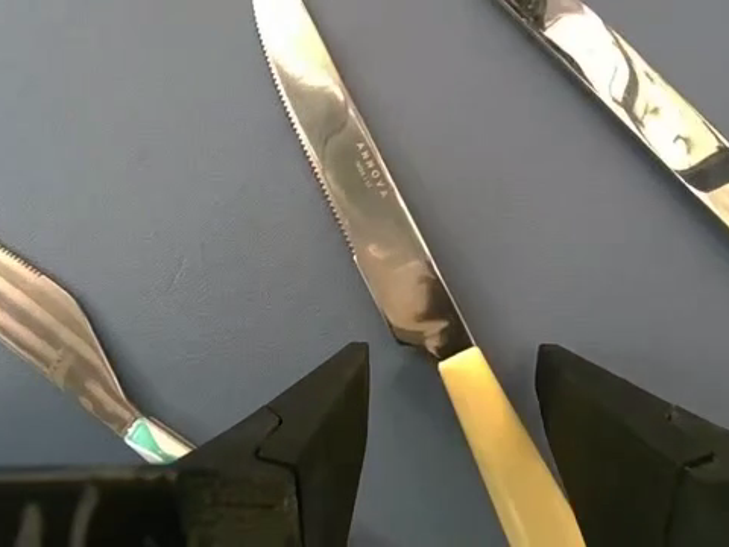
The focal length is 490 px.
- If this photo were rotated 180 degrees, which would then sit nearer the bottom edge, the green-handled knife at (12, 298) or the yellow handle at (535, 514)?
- The green-handled knife.
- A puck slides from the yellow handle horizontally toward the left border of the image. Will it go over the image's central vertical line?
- Yes.
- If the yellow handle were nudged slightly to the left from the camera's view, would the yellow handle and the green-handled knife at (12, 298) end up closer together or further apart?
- Closer together.
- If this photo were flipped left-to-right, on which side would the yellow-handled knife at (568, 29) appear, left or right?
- Left.
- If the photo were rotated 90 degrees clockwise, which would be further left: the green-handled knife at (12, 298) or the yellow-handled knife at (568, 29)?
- The green-handled knife.
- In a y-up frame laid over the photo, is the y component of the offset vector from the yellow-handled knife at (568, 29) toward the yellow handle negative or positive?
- Negative.
